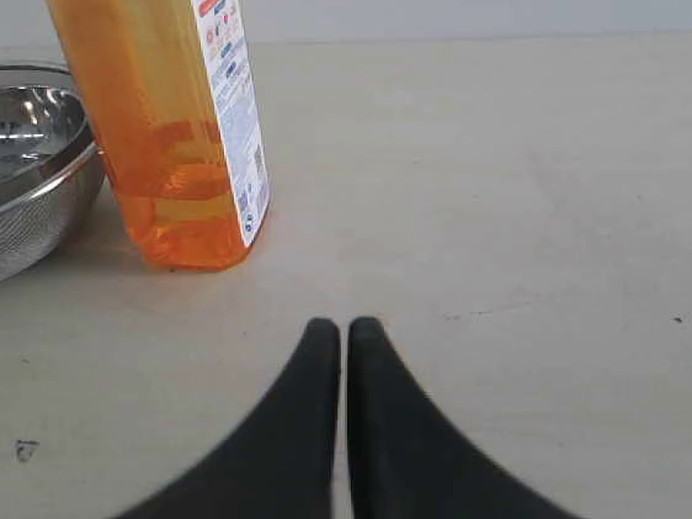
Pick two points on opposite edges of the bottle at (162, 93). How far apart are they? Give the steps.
True size ≈ 9.2 cm
Edge pixels: (85, 107), (251, 78)
Apparent size = √((251 - 85)² + (107 - 78)²) = 169 px
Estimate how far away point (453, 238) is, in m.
0.378
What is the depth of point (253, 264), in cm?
36.7
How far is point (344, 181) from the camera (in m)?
0.435
